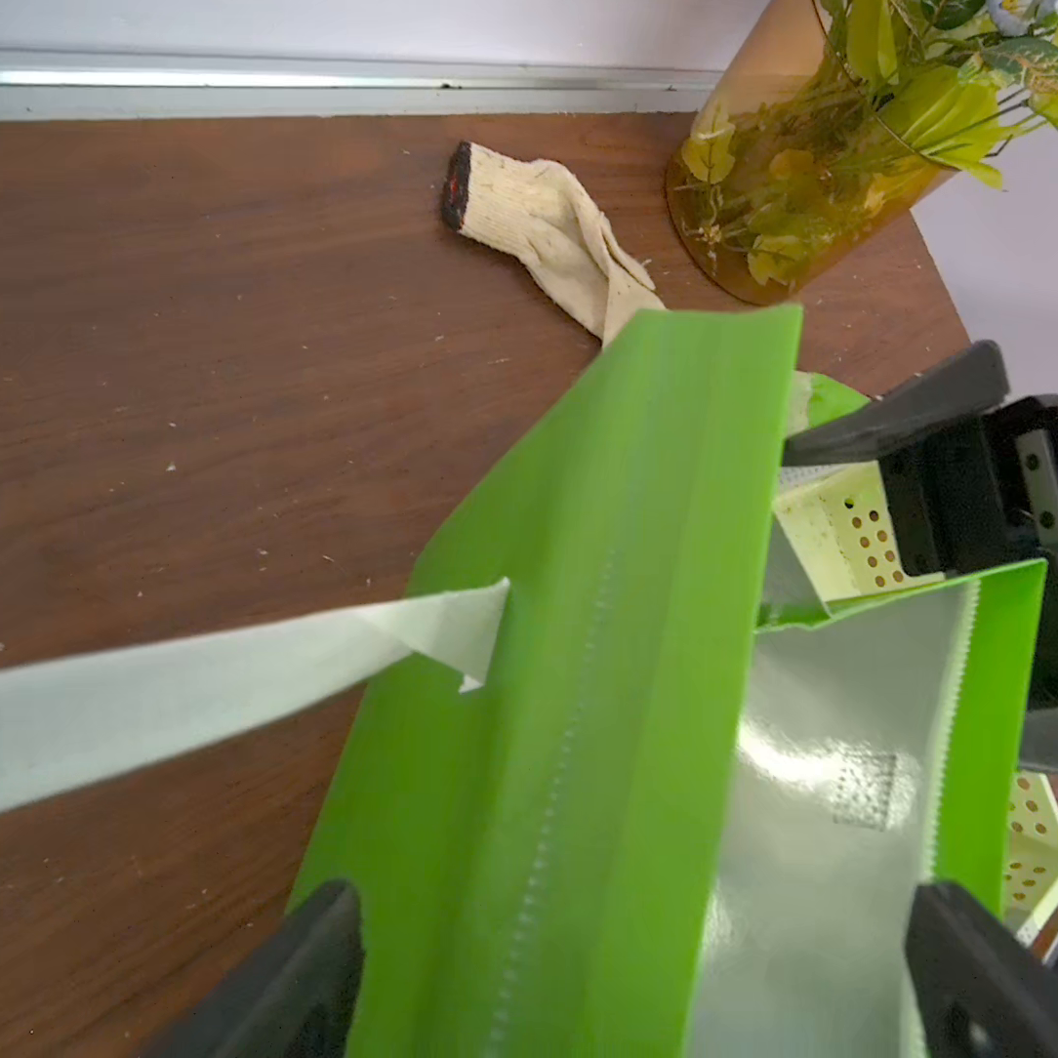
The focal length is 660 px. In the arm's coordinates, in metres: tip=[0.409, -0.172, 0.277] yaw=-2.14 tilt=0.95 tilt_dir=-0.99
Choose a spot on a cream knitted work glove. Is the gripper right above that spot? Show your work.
Cream knitted work glove: at (520, 210)
Going straight down, the gripper lands at: (356, 820)
Gap right in the image: about 0.049 m
Gap up in the image: about 0.341 m
Image right, in the arm's axes = (cos(yaw), sin(yaw)) = (cos(-2.14), sin(-2.14)) = (-0.539, -0.842)
Image up, in the arm's axes = (-sin(yaw), cos(yaw)) = (0.842, -0.539)
Move = gap right * image right + gap up * image up = 0.049 * (-0.539, -0.842) + 0.341 * (0.842, -0.539) = (0.261, -0.225) m
Goal = tip + move = (0.409, -0.172) + (0.261, -0.225) = (0.670, -0.397) m
Length of the move = sqrt(0.261^2 + (-0.225)^2) = 0.345 m
Lined up (within 0.02 m)? 0.345 >= 0.02, so no
